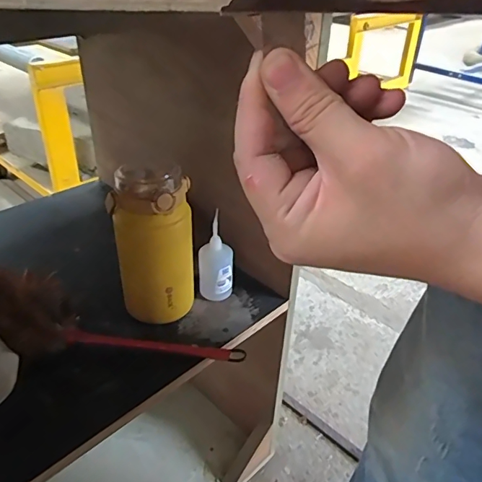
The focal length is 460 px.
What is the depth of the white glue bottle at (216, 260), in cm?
66.9
